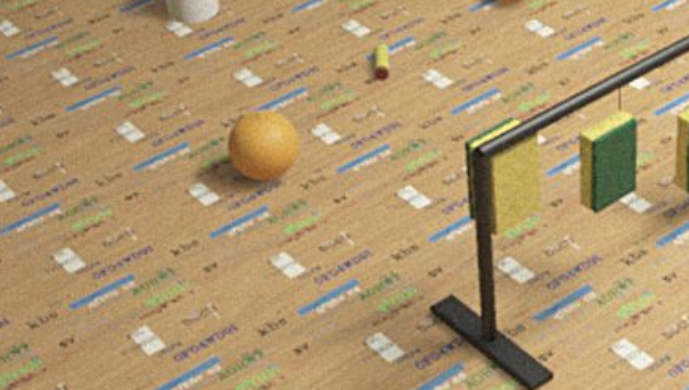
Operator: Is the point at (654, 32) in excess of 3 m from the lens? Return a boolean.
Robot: False
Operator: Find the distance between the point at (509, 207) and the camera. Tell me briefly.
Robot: About 1.42 m from the camera.
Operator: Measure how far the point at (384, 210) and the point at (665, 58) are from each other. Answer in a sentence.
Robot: They're about 0.40 m apart.
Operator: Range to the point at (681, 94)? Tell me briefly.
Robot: About 1.82 m from the camera.
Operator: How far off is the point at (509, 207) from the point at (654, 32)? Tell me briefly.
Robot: Around 0.63 m.
